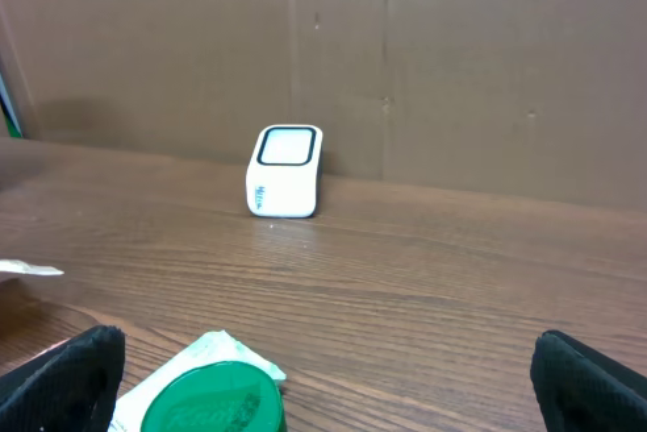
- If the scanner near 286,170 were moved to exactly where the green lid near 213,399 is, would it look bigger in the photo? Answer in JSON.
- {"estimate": "yes"}
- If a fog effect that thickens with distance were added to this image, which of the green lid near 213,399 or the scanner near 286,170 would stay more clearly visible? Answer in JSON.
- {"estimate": "the green lid"}
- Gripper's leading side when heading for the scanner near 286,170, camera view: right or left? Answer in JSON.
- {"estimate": "left"}
